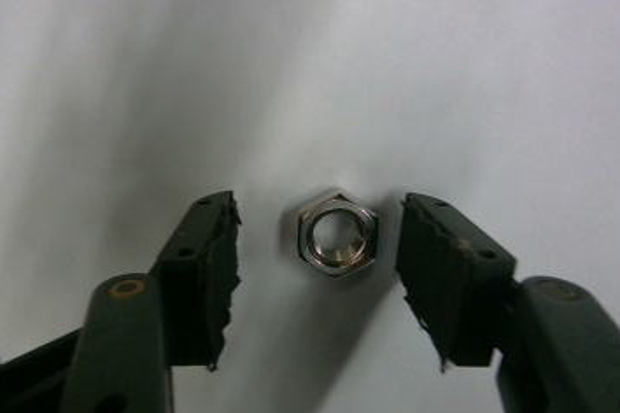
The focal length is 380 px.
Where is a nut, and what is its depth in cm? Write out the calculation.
Pixel: (338, 259)
Edges: (338, 189), (338, 275)
Apparent size = 275 - 189 = 86 px
Physical size ~ 2.4 cm
Depth = focal length * physical size / apparent size = 380 * 2.4 / 86 = 10.6 cm
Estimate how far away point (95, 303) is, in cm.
6.1
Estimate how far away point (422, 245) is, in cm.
8.3
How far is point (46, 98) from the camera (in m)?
0.108
